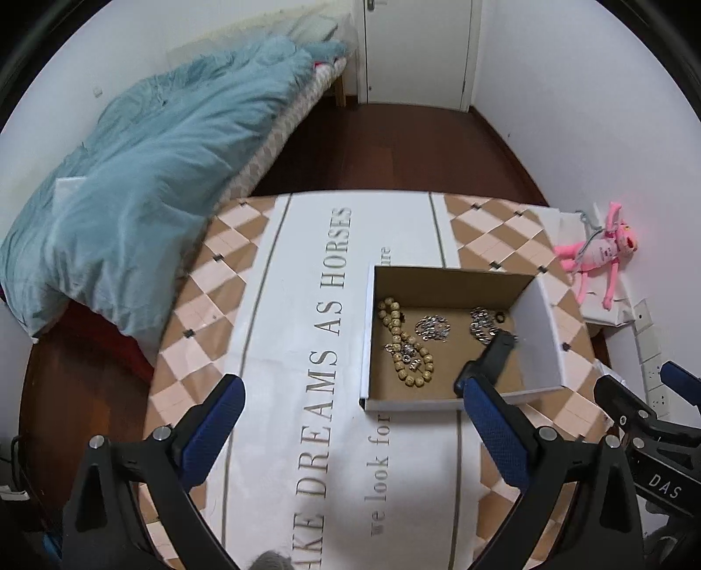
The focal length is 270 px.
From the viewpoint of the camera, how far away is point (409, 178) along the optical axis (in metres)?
1.132

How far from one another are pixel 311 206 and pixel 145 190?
0.808 feet

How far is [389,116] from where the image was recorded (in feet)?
5.164

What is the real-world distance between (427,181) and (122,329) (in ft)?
4.033

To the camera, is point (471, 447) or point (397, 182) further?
point (397, 182)

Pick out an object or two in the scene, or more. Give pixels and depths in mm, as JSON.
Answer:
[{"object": "teal duvet", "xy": [144, 176], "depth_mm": 251}, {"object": "box", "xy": [537, 333], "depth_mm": 218}]

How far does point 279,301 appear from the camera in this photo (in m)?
0.301

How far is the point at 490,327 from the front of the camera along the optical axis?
0.270 metres

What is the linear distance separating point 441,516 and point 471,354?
16.8cm

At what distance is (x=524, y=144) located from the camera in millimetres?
1041

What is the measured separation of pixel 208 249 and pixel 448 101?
2222 mm

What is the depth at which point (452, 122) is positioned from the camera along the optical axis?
154.2 centimetres

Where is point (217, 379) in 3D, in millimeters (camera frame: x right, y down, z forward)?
(-144, 87, 253)

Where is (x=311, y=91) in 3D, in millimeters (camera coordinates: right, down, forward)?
(-162, -817, 825)

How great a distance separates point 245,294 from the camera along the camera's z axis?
1.010 feet

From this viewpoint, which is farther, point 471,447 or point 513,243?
point 513,243

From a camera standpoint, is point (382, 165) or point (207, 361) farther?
point (382, 165)

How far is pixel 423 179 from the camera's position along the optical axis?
1.132 metres
